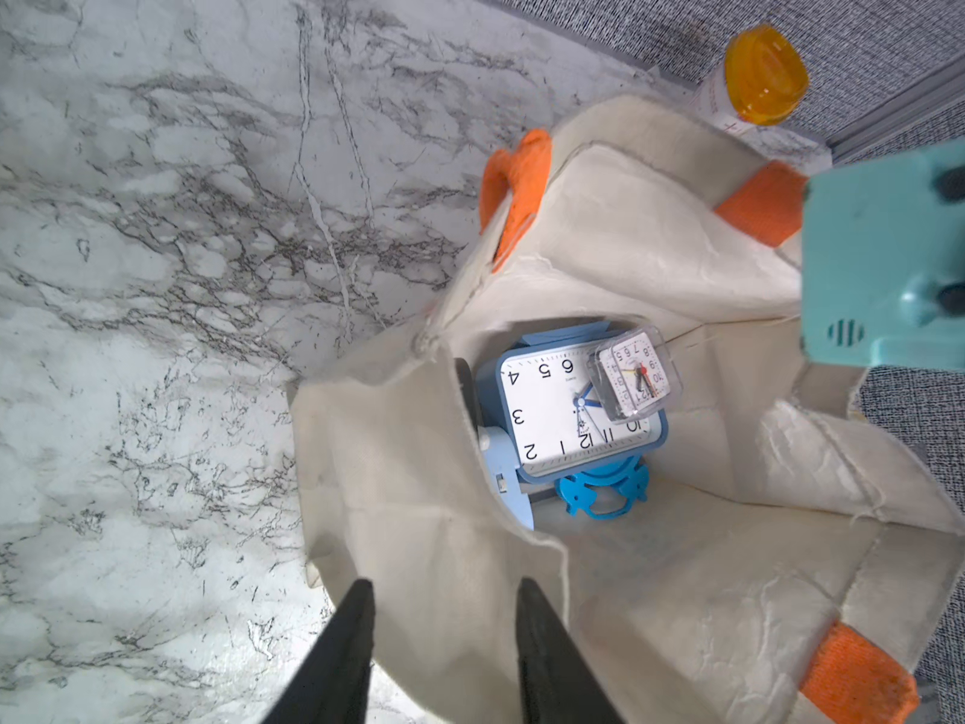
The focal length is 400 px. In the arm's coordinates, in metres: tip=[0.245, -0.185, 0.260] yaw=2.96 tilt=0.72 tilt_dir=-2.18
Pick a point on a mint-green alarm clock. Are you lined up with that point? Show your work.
Mint-green alarm clock: at (898, 250)
Spot straight below the gripper: (334, 490)
Offset right in the picture ≈ 0.131 m
Offset up in the picture ≈ 0.085 m
Picture right, in the arm's axes = (cos(yaw), sin(yaw)) = (cos(2.96), sin(2.96)) = (-0.984, 0.181)
Picture up, in the arm's axes = (-sin(yaw), cos(yaw)) = (-0.181, -0.984)
Move = offset right * picture right + offset up * picture up = 0.131 * (-0.984, 0.181) + 0.085 * (-0.181, -0.984) = (-0.144, -0.060) m
Target = tip + move = (0.245, -0.185) + (-0.144, -0.060) = (0.101, -0.245) m
Length of the move = sqrt((-0.144)^2 + (-0.060)^2) = 0.156 m
Lined up (within 0.02 m)? 0.156 >= 0.02, so no
